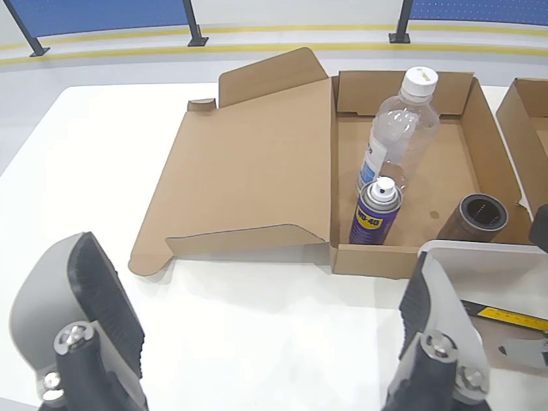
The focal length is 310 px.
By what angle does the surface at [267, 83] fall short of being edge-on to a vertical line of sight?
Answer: roughly 24°
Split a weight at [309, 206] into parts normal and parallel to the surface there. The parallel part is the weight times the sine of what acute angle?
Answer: roughly 13°
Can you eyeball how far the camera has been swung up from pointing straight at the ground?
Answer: roughly 37°
